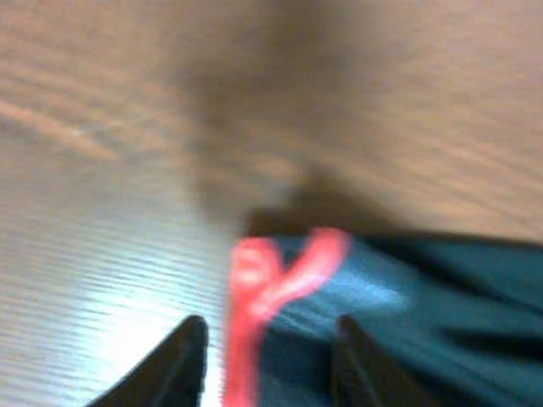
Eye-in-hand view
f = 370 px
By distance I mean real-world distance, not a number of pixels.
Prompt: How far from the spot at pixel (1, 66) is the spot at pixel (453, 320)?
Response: 28.2 centimeters

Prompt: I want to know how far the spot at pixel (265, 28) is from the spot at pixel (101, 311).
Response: 17.9 centimeters

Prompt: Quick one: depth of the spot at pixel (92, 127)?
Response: 19.0 centimeters

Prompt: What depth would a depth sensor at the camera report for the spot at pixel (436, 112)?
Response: 22.3 centimeters

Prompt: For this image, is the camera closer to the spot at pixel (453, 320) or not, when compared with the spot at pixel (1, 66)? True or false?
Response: false

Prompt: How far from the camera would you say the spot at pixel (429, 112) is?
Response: 22.2 centimeters

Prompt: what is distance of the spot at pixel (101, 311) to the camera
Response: 19.5 centimeters

